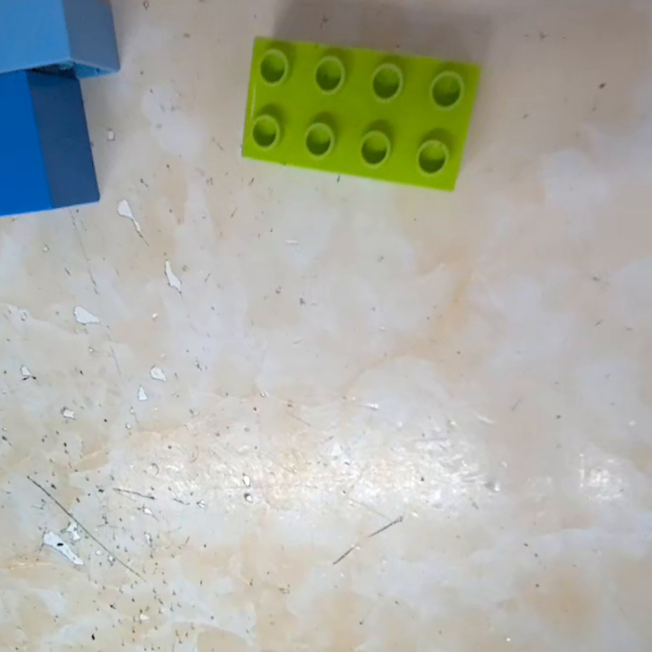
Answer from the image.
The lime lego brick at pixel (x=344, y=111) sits 17.5 centimeters from the camera.
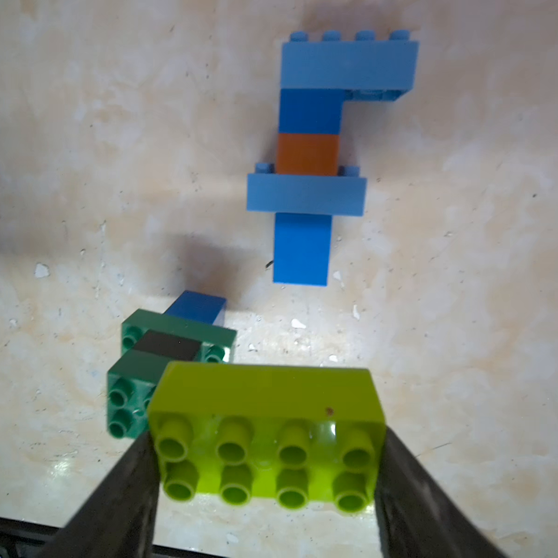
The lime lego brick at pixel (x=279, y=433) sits 8.2 centimeters from the camera.
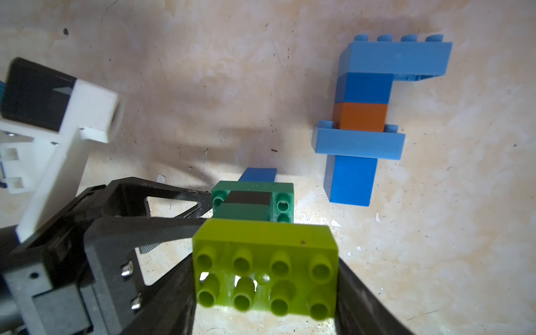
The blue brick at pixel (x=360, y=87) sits 13.7 centimeters from the camera.
